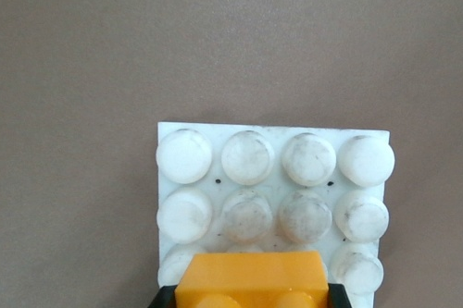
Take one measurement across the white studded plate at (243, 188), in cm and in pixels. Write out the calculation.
True span ≈ 12.1 cm
Edge pixels: (156, 216), (386, 226)
Span in the image = √((386 − 156)² + (226 − 216)²) = 230 px
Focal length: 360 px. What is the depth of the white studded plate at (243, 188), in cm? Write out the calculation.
Depth = focal length × true span ÷ span in the image = 360 × 12.1 ÷ 230 = 18.9 cm
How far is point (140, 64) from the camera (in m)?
0.19
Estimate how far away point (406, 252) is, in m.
0.22
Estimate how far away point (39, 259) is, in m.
0.20
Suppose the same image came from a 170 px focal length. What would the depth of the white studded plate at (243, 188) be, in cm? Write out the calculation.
Depth = focal length × true span ÷ span in the image = 170 × 12.1 ÷ 230 = 8.9 cm
